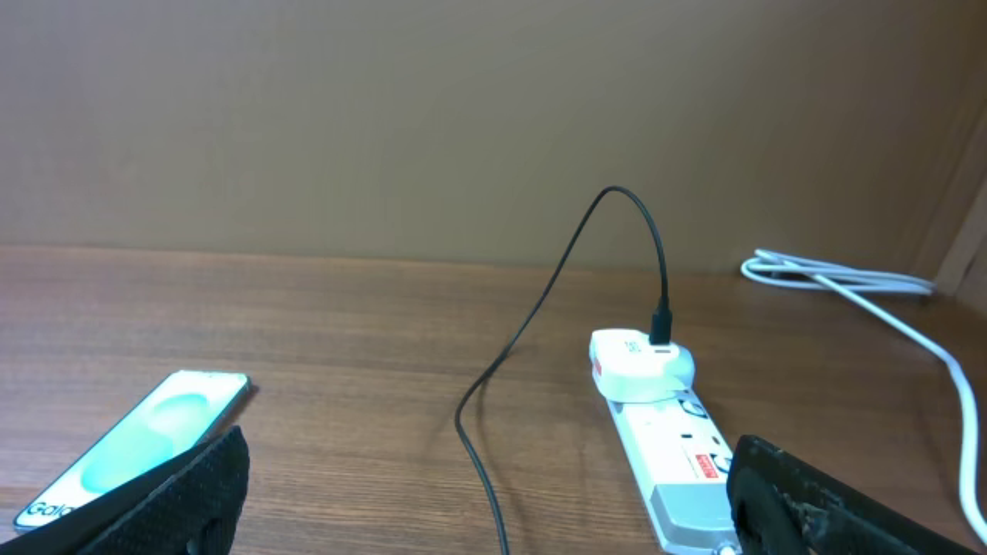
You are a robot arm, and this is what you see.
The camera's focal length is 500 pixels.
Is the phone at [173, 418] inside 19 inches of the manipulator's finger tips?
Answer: Yep.
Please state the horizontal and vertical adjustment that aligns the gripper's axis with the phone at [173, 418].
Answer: Left: 9.0 inches; down: 6.7 inches.
